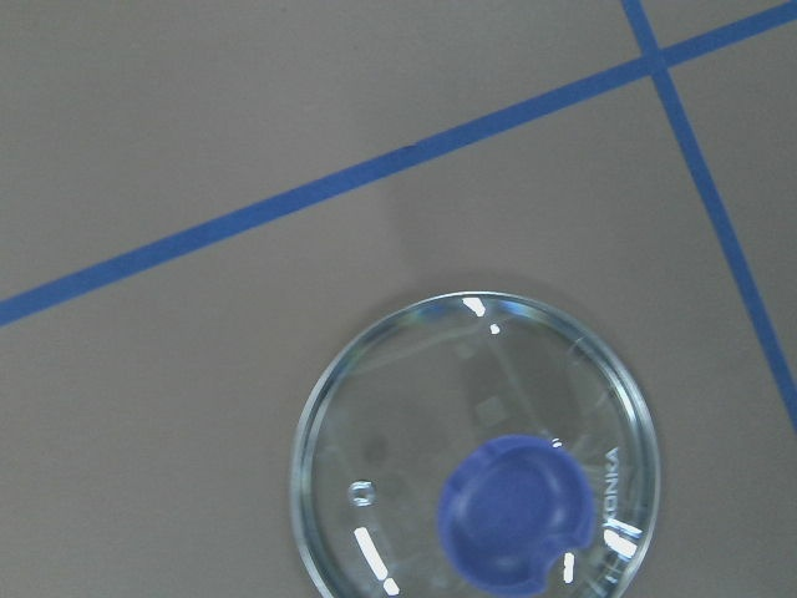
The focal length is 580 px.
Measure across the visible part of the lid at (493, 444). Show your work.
Physical span ≈ 17.3 cm
Edge pixels: (297, 444), (655, 444)
Span in pixels = 655 − 297 = 358 px
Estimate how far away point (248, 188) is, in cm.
26.1
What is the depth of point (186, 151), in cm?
25.7
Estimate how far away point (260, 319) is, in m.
0.26
